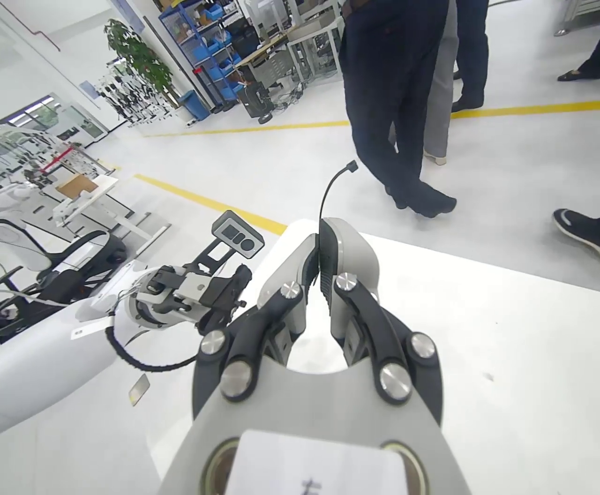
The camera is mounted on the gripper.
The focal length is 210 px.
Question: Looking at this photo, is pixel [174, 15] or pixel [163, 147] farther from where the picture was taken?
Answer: pixel [163, 147]

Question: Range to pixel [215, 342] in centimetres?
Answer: 7 cm

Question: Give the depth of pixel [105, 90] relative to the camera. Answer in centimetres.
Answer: 478 cm

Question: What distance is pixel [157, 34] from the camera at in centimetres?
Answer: 376 cm

